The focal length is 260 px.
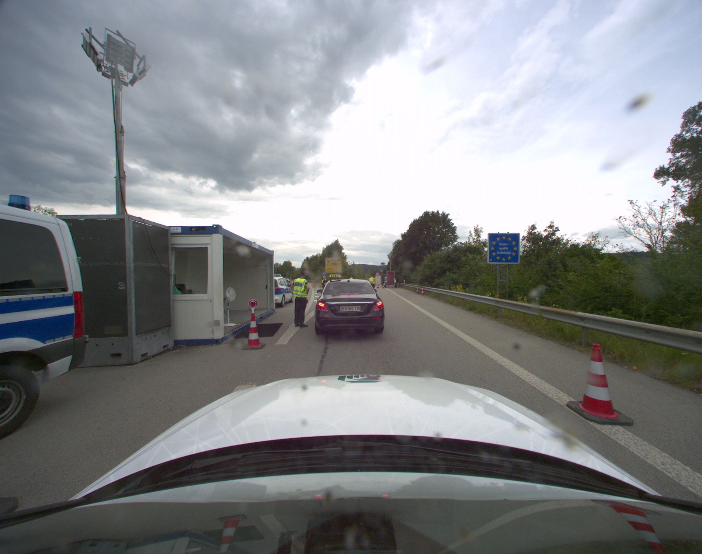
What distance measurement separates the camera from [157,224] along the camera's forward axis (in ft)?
18.1

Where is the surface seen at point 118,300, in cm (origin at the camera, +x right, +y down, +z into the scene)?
(-432, 46, 478)

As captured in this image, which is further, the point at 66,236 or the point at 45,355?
the point at 66,236

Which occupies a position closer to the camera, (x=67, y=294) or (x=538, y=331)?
(x=67, y=294)

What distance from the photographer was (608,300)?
7636 millimetres

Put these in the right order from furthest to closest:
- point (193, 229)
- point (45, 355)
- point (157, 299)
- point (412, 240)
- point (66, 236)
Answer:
1. point (412, 240)
2. point (193, 229)
3. point (157, 299)
4. point (66, 236)
5. point (45, 355)

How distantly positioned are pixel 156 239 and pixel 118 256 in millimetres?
928

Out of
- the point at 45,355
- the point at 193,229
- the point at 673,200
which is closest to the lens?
the point at 45,355

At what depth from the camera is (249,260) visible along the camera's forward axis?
1203cm

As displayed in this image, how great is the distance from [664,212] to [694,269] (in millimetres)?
4374

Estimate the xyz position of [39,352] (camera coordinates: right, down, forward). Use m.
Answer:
(-3.54, 0.85, 2.94)

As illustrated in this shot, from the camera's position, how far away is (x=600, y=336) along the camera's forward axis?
18.2ft

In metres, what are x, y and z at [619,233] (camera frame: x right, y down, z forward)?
(9.83, -1.56, 9.78)

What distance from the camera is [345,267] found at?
6435cm

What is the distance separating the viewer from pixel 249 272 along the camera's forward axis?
12.1 metres

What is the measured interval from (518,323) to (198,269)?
11316 millimetres

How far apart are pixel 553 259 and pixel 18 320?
15491 millimetres

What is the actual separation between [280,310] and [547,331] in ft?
33.7

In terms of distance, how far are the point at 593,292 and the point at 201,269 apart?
1311cm

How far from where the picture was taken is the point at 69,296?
10.6ft

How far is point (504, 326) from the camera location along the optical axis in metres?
8.10

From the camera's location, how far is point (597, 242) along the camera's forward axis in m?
12.5

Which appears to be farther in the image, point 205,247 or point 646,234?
point 646,234
